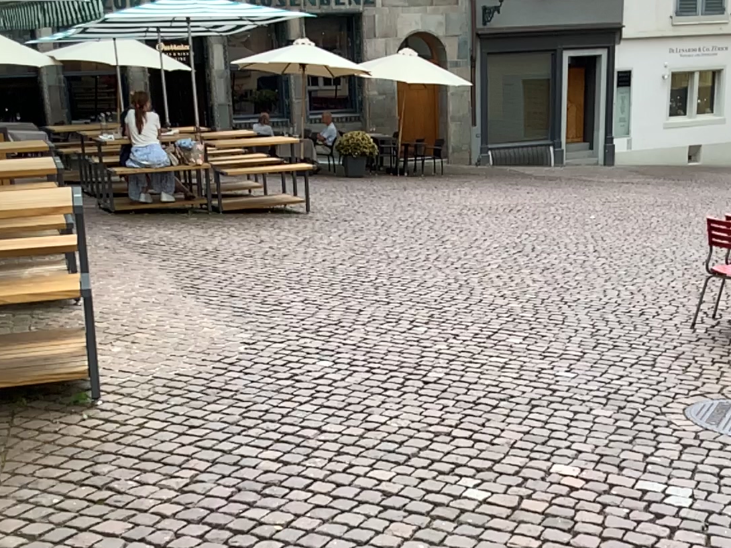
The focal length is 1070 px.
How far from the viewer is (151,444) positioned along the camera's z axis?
14.1 ft

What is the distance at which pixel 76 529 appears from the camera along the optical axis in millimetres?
3505

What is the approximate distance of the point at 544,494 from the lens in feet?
12.7

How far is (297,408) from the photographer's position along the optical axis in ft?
15.5

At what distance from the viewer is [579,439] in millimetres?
4520

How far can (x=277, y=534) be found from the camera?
347 cm
